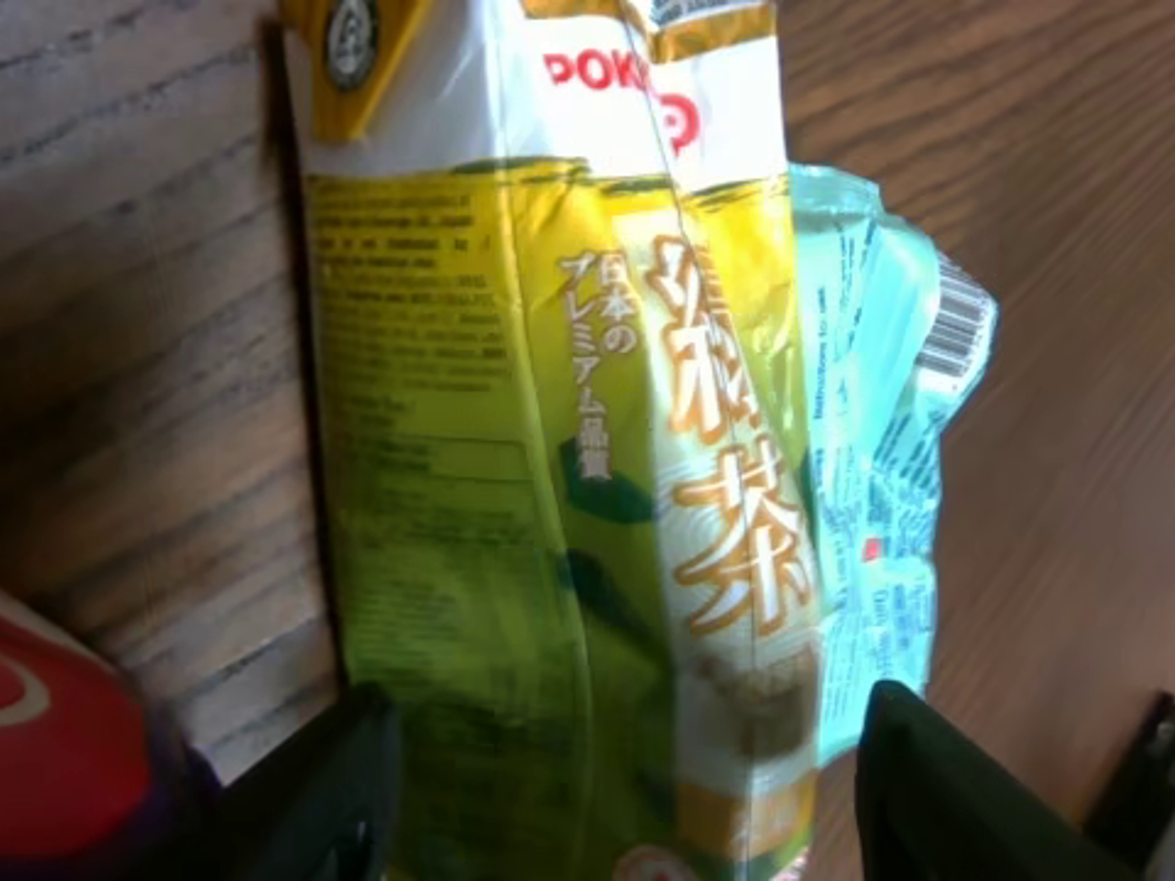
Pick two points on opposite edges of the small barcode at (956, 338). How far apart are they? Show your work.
Real span ≈ 1.9 cm
Opposite edges: (948, 378), (970, 277)
Span in the image = √((970 − 948)² + (378 − 277)²) = 103 px
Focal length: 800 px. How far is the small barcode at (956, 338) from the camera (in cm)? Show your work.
Distance = focal length × real span ÷ span in the image = 800 × 1.9 ÷ 103 = 14.8 cm
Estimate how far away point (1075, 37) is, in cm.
22.5
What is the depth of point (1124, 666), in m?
0.365
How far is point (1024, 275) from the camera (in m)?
0.232
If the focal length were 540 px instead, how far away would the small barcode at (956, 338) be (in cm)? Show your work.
Distance = focal length × real span ÷ span in the image = 540 × 1.9 ÷ 103 = 10.0 cm
